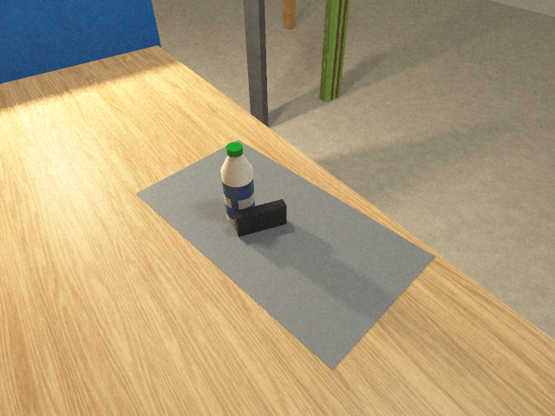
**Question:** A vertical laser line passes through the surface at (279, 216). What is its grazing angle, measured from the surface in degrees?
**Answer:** 0°

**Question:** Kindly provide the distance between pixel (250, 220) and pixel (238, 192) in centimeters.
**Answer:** 5.9 cm

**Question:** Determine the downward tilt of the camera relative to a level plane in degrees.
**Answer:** 43°

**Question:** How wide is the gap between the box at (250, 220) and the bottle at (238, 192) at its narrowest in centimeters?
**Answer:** 0.6 cm

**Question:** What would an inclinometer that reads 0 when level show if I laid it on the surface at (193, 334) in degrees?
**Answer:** 0°

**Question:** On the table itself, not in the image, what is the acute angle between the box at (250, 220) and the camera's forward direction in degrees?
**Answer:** 70°

